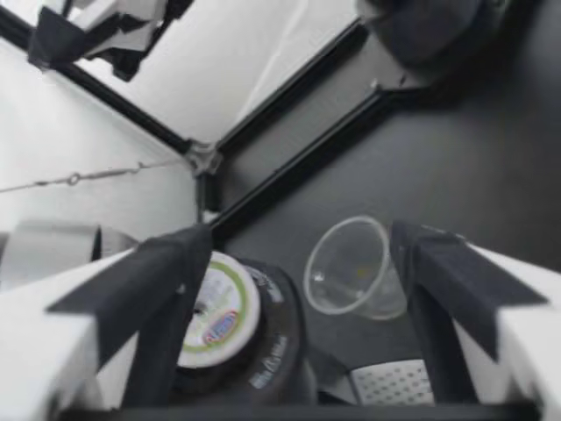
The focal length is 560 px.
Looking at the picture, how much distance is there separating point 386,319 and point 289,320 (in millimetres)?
281

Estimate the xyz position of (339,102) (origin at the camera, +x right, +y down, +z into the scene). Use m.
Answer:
(0.052, -0.132, 0.700)

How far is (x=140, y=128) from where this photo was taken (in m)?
0.83

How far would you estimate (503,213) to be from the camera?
0.48 meters

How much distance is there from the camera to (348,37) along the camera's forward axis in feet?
2.42

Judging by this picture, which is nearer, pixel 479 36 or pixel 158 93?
pixel 479 36

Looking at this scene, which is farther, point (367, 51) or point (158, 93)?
point (158, 93)

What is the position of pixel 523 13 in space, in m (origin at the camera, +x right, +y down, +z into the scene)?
(0.227, -0.195, 0.561)

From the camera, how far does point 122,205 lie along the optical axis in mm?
716

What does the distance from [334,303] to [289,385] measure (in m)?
0.27

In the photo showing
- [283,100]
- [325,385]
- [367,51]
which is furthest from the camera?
[283,100]

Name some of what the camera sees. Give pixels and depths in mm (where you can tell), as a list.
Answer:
- clear plastic cup (355, 267)
- capsule (215, 307): 232 mm

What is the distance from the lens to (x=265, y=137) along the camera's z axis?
0.79 meters

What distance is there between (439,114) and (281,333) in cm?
40.0

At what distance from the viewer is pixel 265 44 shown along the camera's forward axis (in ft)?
2.68

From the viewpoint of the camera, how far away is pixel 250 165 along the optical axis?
0.79 meters

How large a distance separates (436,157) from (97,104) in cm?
49.0

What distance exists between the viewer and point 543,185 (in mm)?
463
